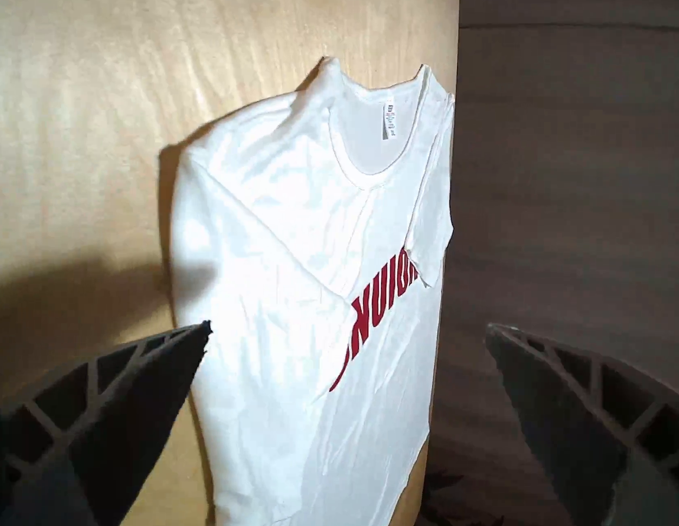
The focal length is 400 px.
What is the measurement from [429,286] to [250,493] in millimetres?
385

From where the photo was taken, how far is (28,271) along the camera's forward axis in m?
0.113

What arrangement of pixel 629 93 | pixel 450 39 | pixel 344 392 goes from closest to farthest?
1. pixel 344 392
2. pixel 450 39
3. pixel 629 93

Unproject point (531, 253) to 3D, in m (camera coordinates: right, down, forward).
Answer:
(0.537, -0.021, 1.071)

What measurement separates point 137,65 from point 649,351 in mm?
1346

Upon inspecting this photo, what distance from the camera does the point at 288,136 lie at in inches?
8.02

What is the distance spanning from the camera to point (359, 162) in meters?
0.293

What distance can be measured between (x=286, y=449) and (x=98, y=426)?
22.1 cm

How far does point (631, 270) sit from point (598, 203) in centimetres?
21.0

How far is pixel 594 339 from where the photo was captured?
42.71 inches

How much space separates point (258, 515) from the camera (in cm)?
22.2

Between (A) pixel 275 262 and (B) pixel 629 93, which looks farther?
(B) pixel 629 93

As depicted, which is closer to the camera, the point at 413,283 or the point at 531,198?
the point at 413,283

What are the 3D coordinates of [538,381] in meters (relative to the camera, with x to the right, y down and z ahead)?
(0.044, 0.027, 0.085)

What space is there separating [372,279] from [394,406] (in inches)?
9.26

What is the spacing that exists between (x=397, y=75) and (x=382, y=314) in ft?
0.760

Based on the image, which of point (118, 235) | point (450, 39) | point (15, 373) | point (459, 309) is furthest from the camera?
point (459, 309)

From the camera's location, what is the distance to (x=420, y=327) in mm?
561

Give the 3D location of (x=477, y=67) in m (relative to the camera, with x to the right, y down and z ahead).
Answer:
(0.357, -0.502, 0.952)

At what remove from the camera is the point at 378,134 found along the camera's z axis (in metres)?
0.316

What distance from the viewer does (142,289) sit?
0.503 ft

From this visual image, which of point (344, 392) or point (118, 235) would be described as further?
point (344, 392)

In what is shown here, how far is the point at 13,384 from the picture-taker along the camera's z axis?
11.4 cm
